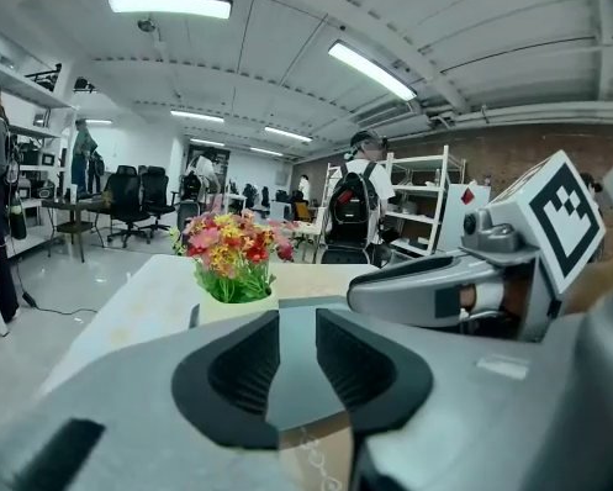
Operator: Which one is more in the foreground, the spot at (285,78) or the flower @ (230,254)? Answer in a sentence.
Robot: In the depth comparison of the spot at (285,78) and the flower @ (230,254), the closer one is the flower @ (230,254).
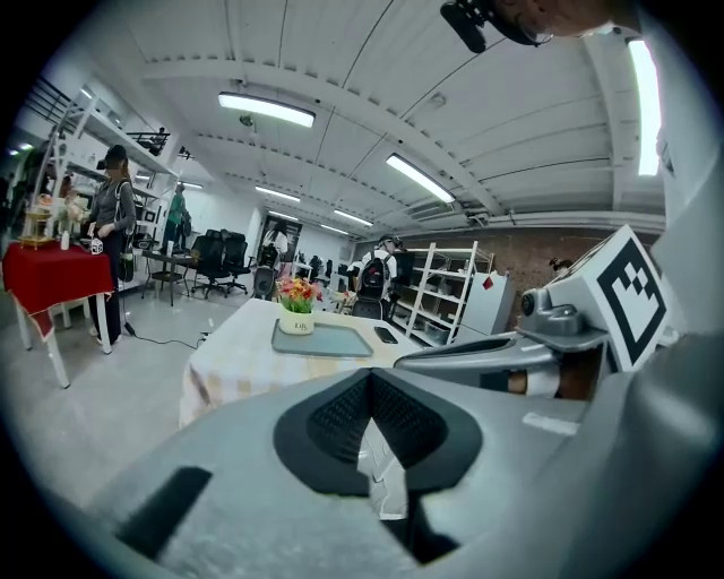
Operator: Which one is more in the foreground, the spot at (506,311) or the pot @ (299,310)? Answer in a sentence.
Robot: In the depth comparison of the spot at (506,311) and the pot @ (299,310), the closer one is the pot @ (299,310).
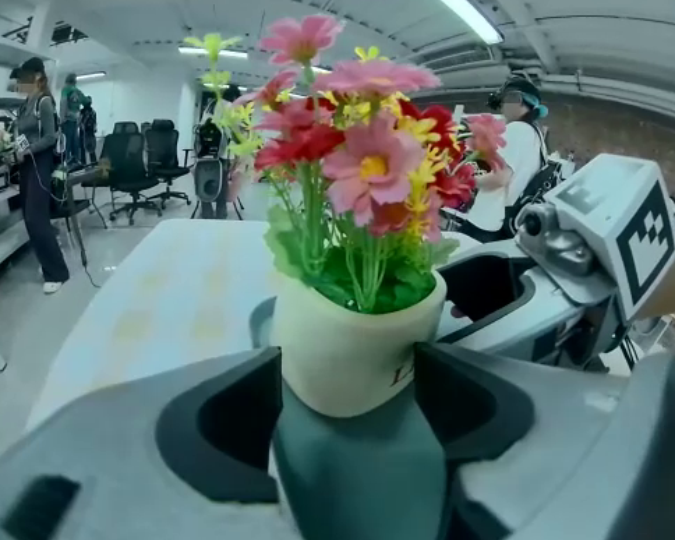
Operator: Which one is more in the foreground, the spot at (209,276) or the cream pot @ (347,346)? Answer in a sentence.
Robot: In the depth comparison of the spot at (209,276) and the cream pot @ (347,346), the closer one is the cream pot @ (347,346).
